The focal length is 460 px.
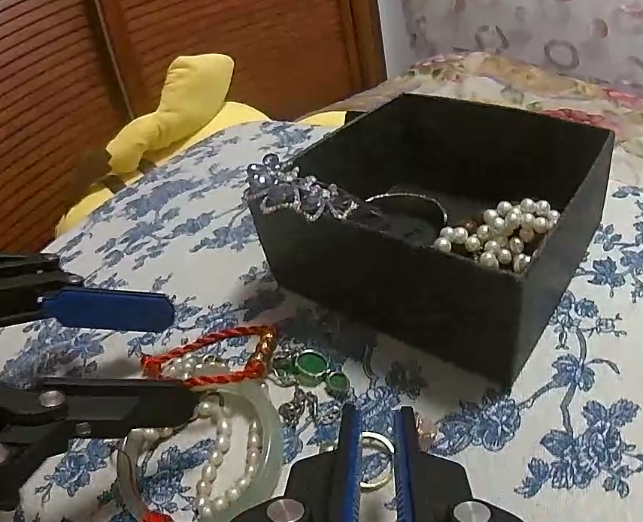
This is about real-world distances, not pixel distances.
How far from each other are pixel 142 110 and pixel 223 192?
65.4cm

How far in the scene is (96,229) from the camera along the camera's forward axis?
1.162 feet

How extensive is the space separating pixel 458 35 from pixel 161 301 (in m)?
2.209

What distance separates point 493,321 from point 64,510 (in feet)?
0.624

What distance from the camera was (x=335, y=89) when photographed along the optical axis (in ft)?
4.282

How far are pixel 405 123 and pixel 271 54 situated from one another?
3.124 feet

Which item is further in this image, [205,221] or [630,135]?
[630,135]

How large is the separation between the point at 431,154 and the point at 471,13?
6.649 ft

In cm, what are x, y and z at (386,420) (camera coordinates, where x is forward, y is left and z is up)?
(16.3, -2.3, -5.9)

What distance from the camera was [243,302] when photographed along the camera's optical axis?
23.5cm

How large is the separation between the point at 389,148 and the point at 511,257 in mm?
103

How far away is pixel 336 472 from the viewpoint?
3.54 inches

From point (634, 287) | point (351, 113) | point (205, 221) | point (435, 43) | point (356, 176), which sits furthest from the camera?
point (435, 43)

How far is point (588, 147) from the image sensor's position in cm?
19.9

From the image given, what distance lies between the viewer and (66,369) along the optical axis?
22.6cm

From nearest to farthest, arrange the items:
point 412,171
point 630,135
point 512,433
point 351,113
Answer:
point 512,433, point 412,171, point 351,113, point 630,135

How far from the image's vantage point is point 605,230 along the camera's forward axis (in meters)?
0.217

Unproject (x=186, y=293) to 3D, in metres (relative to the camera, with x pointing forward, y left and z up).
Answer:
(0.252, 0.076, -0.017)

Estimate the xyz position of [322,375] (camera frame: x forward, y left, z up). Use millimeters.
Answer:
(182, 0, -46)

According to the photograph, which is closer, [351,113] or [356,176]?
[356,176]

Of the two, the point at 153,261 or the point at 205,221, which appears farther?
the point at 205,221

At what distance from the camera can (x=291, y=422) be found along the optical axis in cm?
17.0

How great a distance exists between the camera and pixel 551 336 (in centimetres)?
17.3
